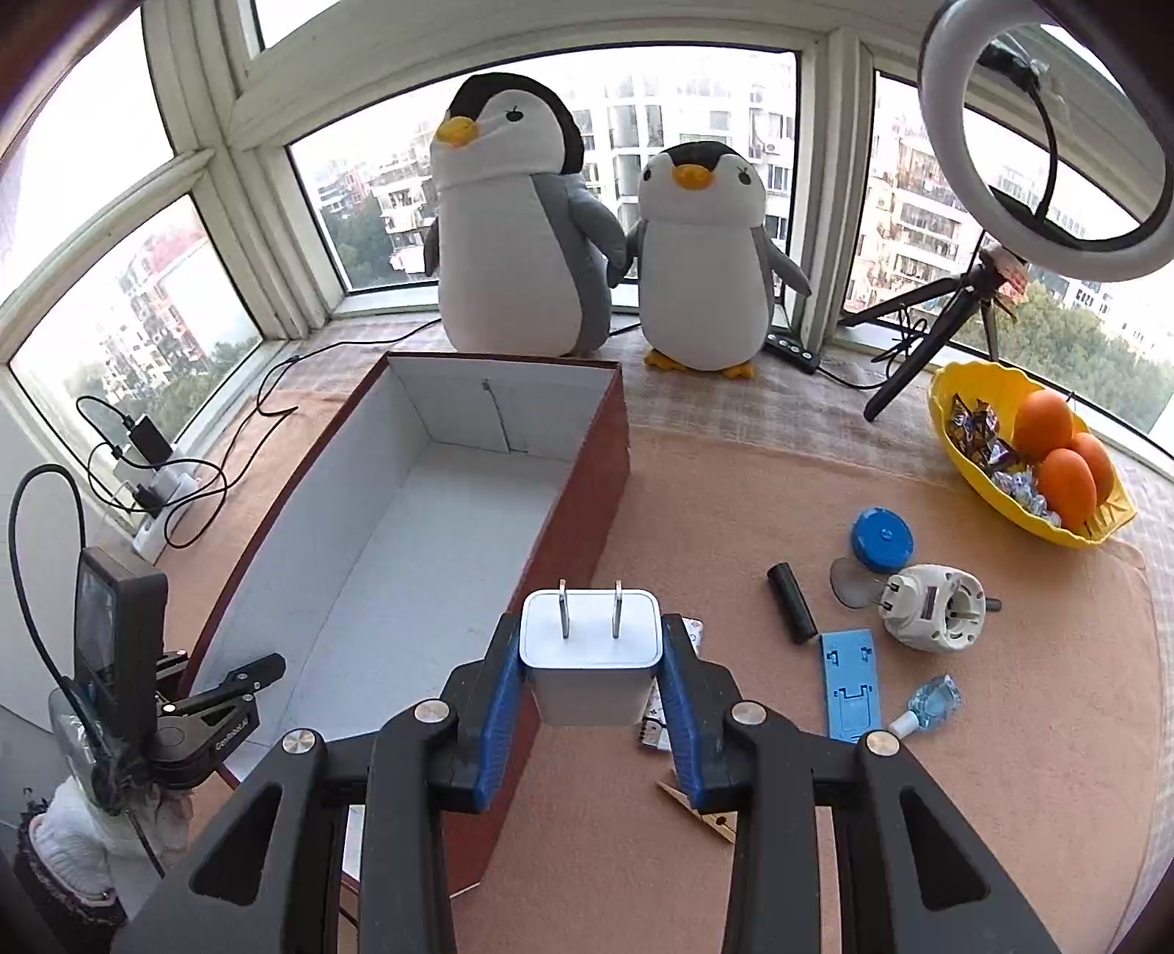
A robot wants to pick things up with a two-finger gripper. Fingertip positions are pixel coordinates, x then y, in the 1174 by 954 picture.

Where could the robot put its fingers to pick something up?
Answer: [[765, 613], [812, 597]]

